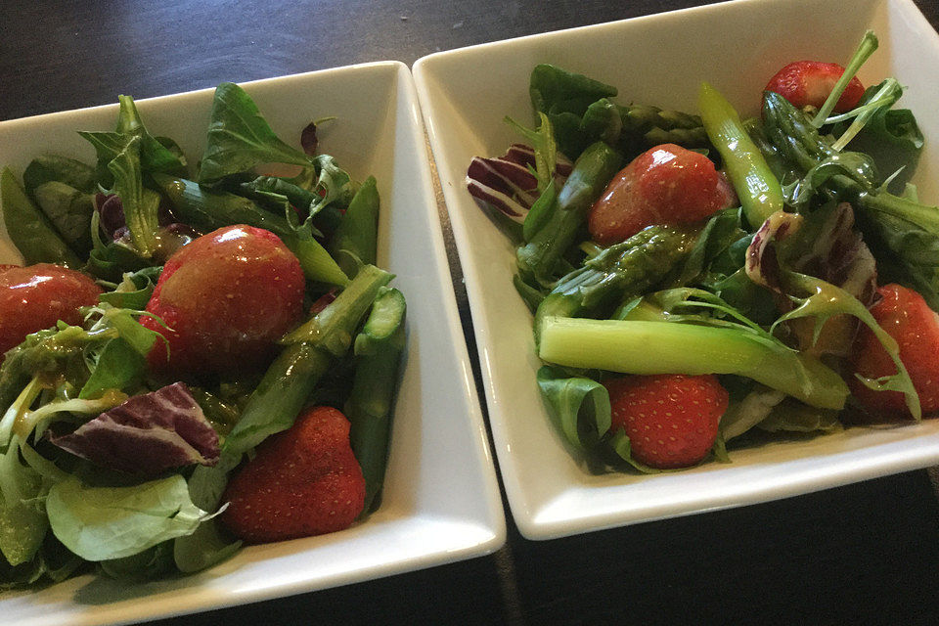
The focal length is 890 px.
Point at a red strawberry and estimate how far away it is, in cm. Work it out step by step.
Position in the image: (225, 300)
Edge pixels: (151, 363), (288, 249)
Size in pixels = sqrt((288 - 151)^2 + (363 - 249)^2) = 178 px
Actual size: about 4.7 cm
Depth = focal length * actual size / size in pixels = 890 * 4.7 / 178 = 23.5 cm
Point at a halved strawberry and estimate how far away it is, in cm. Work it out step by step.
Position in the image: (659, 193)
Edge pixels: (587, 218), (720, 173)
Size in pixels = sqrt((720 - 587)^2 + (218 - 173)^2) = 140 px
Actual size: about 4.1 cm
Depth = focal length * actual size / size in pixels = 890 * 4.1 / 140 = 26.1 cm
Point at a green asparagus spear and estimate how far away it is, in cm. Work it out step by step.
Position in the image: (689, 355)
Edge pixels: (542, 332), (847, 387)
Size in pixels = sqrt((847 - 542)^2 + (387 - 332)^2) = 310 px
Actual size: about 8.2 cm
Depth = focal length * actual size / size in pixels = 890 * 8.2 / 310 = 23.5 cm
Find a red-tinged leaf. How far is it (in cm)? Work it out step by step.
Position in the image: (148, 433)
Edge pixels: (54, 443), (214, 429)
Size in pixels = sqrt((214 - 54)^2 + (443 - 429)^2) = 161 px
Actual size: about 3.9 cm
Depth = focal length * actual size / size in pixels = 890 * 3.9 / 161 = 21.6 cm
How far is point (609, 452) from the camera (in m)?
0.242
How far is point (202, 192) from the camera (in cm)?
26.5
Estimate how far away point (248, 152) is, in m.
0.263
